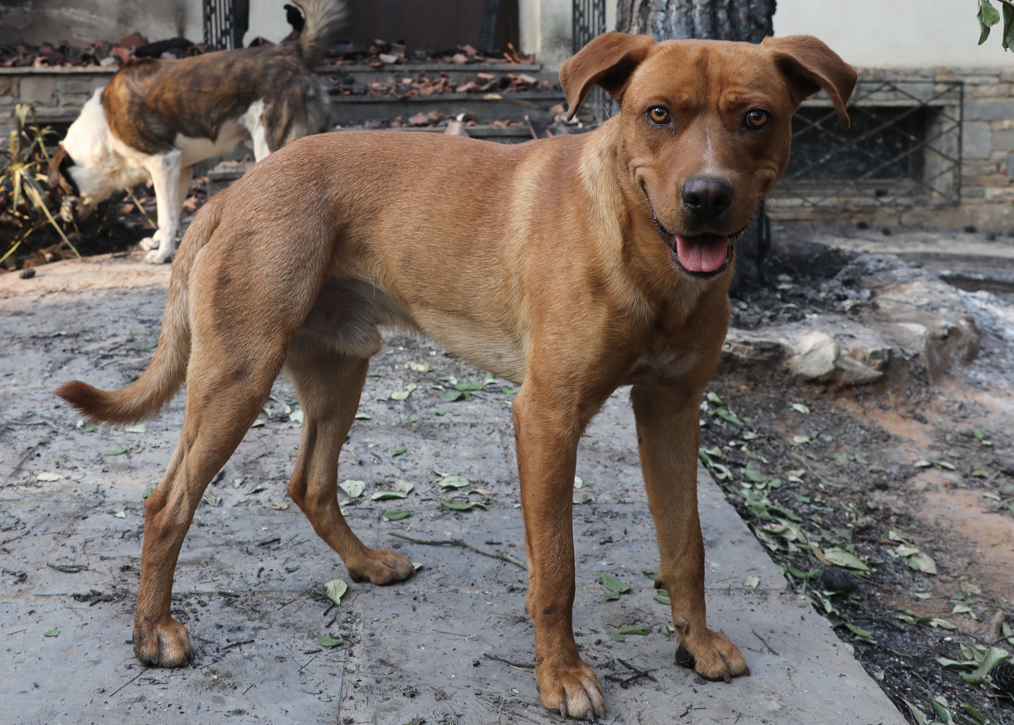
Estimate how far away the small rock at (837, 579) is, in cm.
334.8
